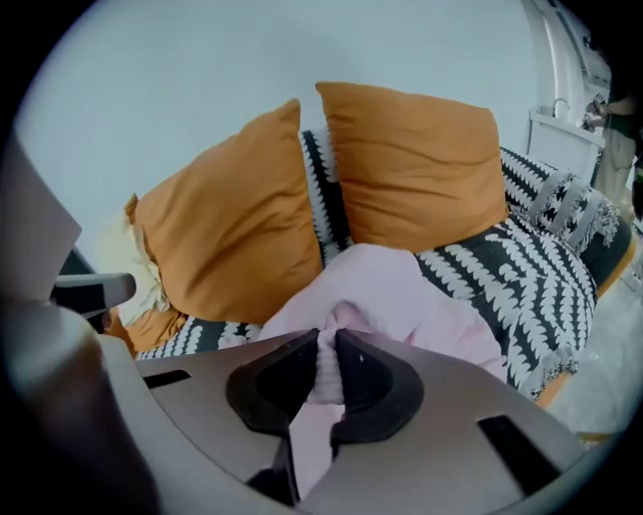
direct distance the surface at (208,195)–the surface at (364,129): 10.3 inches
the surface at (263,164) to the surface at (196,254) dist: 7.0 inches
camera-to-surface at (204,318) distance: 9.6 inches
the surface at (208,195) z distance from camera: 6.7 inches
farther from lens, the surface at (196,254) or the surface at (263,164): the surface at (196,254)
